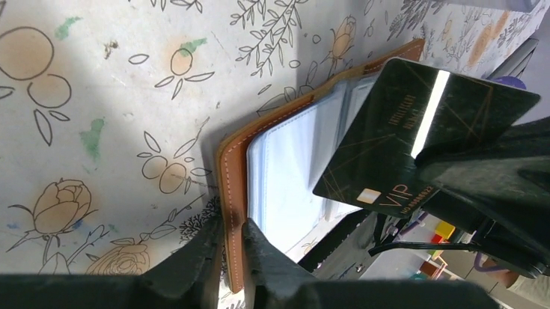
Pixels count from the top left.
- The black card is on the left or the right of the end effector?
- Right, judging by the image.
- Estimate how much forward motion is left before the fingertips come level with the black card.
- The black card: 2.0 centimetres.
